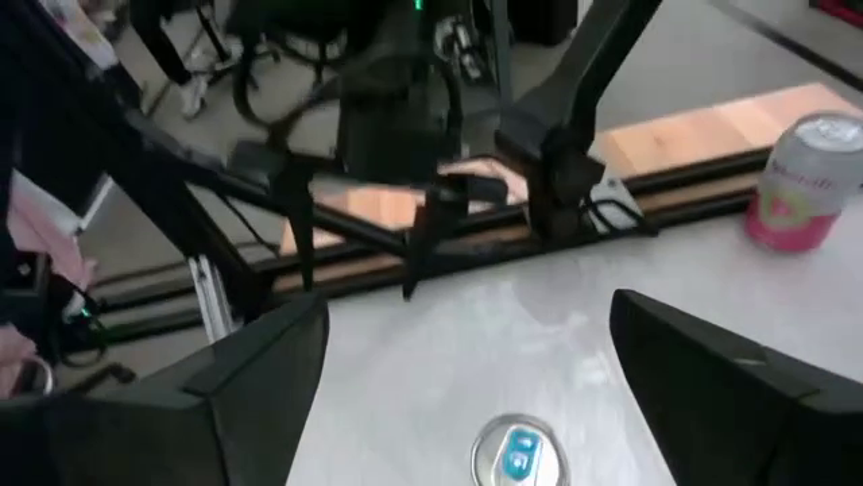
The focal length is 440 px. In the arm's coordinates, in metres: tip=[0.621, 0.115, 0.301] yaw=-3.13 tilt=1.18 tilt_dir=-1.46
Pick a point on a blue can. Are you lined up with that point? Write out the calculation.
Blue can: at (519, 454)
Spot straight below the gripper: below the picture
Gap right in the picture ≈ -0.002 m
Gap up in the picture ≈ 0.023 m
Picture right, in the arm's axes = (cos(yaw), sin(yaw)) = (cos(-3.13), sin(-3.13)) = (-1.000, -0.012)
Picture up, in the arm's axes = (-sin(yaw), cos(yaw)) = (0.012, -1.000)
Move = gap right * picture right + gap up * picture up = -0.002 * (-1.000, -0.012) + 0.023 * (0.012, -1.000) = (0.002, -0.023) m
Goal = tip + move = (0.621, 0.115) + (0.002, -0.023) = (0.623, 0.092) m
Length of the move = sqrt(0.002^2 + (-0.023)^2) = 0.023 m
Lined up (within 0.02 m)? 0.023 >= 0.02, so no
